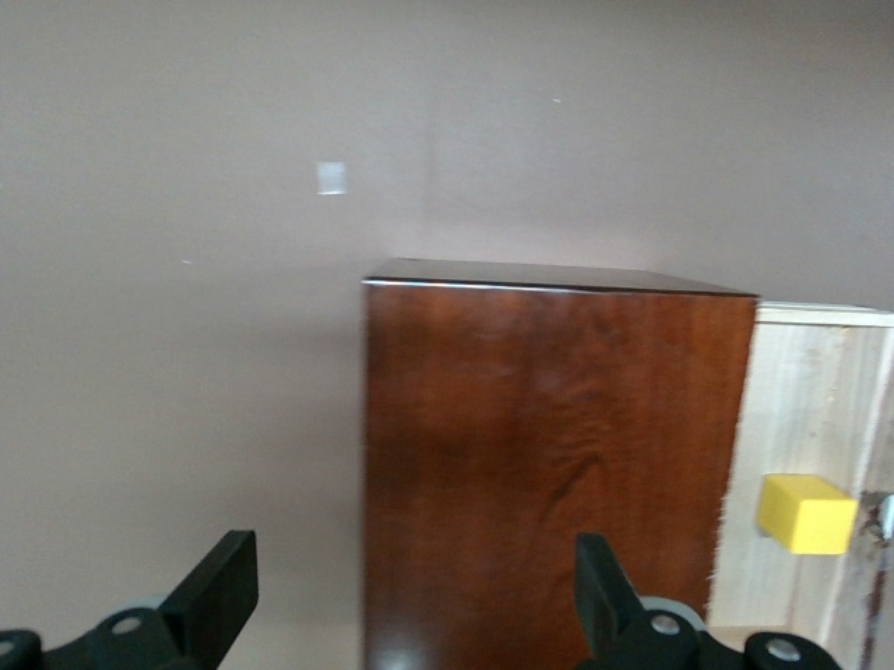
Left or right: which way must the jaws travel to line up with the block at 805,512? Should be right.
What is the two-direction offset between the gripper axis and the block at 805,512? Move the gripper 298 mm right and 101 mm down.
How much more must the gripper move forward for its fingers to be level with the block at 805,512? Something like 265 mm.
